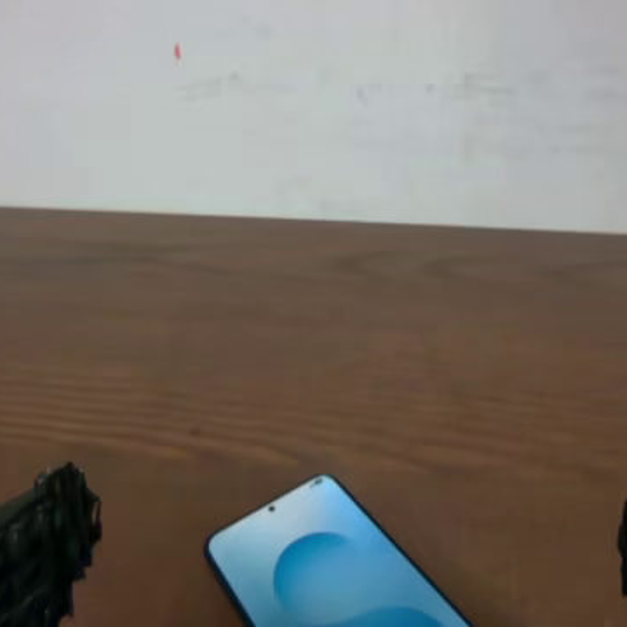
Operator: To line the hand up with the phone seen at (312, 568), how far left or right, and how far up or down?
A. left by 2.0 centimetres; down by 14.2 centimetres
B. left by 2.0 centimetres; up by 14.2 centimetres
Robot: A. left by 2.0 centimetres; down by 14.2 centimetres
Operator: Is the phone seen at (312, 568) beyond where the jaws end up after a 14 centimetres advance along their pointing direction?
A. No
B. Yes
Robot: A. No
